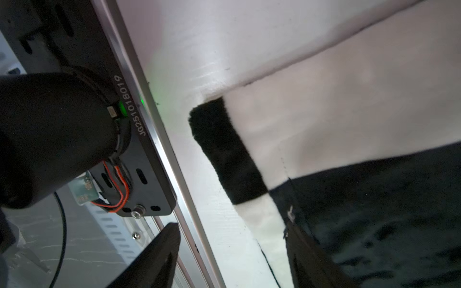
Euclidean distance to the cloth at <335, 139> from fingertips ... 0.090 meters.
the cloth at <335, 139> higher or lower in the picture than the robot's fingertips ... Higher.
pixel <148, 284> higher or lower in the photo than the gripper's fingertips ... Lower.
